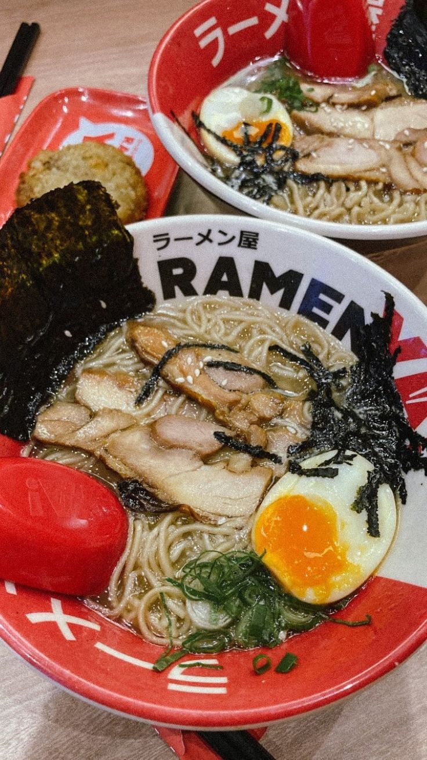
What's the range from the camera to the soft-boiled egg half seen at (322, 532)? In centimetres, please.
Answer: 25.9 centimetres
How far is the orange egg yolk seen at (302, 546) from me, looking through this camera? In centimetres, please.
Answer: 25.6 centimetres
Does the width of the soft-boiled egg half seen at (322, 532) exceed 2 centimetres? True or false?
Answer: true
